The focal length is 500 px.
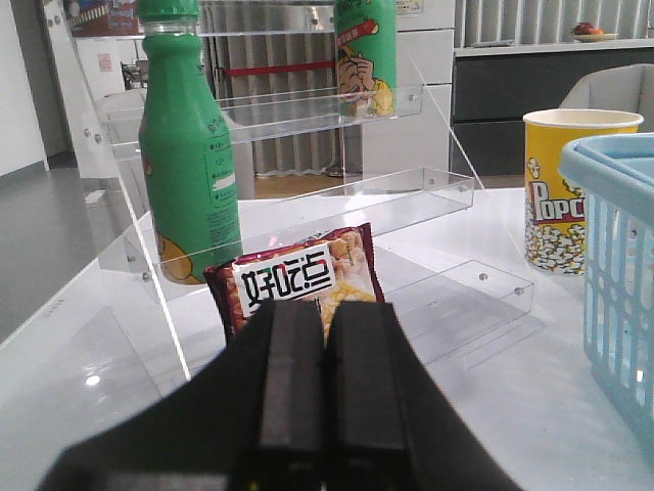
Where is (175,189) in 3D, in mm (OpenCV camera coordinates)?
(-109, -24, 359)

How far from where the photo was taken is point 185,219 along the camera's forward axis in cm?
36.7

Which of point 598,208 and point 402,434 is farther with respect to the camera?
point 598,208

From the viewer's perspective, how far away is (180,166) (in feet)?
1.154

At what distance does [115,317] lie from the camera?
547 millimetres

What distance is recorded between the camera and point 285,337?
98 mm

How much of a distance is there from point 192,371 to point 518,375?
0.282 metres

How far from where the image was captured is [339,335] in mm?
98

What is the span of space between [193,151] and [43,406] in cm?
25.1

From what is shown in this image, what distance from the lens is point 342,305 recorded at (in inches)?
4.35

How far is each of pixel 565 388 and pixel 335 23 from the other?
1.319 ft

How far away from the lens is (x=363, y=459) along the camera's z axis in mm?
69

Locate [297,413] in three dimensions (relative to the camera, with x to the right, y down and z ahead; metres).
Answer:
(-0.005, 0.029, 0.077)

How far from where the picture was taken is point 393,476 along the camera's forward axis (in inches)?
2.70

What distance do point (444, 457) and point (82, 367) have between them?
474 mm

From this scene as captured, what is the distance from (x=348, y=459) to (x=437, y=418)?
1.6 cm

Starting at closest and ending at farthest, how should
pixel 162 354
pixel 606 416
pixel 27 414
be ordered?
pixel 606 416 → pixel 27 414 → pixel 162 354

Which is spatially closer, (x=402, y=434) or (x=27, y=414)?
(x=402, y=434)

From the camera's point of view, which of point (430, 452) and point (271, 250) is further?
point (271, 250)

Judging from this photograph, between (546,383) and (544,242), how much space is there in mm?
222

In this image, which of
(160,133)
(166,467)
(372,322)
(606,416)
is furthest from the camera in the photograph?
(606,416)

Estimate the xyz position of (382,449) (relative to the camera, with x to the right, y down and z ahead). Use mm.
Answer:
(8, 31, 69)

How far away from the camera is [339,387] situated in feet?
0.269
